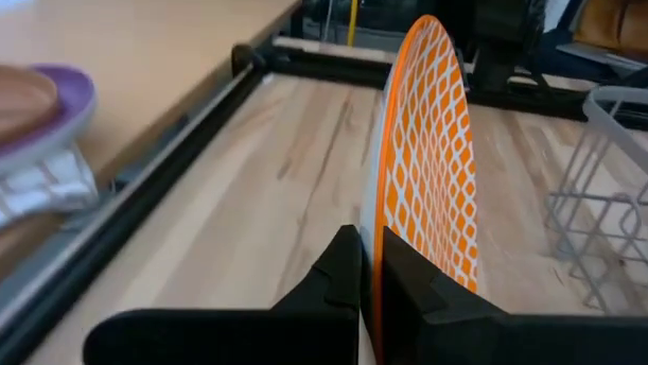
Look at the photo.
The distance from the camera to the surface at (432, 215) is 15.3 centimeters.
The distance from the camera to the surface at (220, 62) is 67.3 centimeters.
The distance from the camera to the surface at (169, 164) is 37.8 centimeters.
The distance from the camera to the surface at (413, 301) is 6.1 centimeters.
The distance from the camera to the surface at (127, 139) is 44.2 centimeters.
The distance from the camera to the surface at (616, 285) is 30.3 centimeters.
